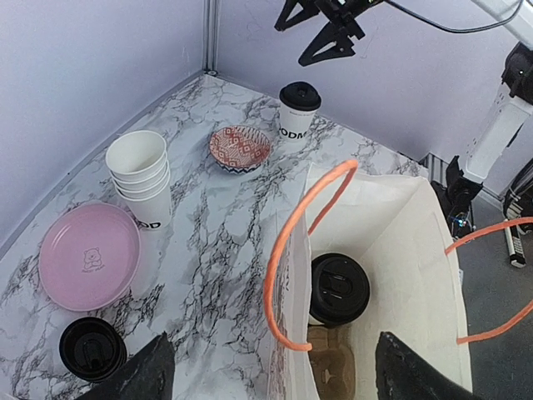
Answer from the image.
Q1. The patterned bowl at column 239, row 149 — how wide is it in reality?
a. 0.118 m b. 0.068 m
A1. a

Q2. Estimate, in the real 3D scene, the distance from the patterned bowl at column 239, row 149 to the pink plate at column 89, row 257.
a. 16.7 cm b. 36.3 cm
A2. b

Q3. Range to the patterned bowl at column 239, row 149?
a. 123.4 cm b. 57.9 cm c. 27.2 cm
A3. b

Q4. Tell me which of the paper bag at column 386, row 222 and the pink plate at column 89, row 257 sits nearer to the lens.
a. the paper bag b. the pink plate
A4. a

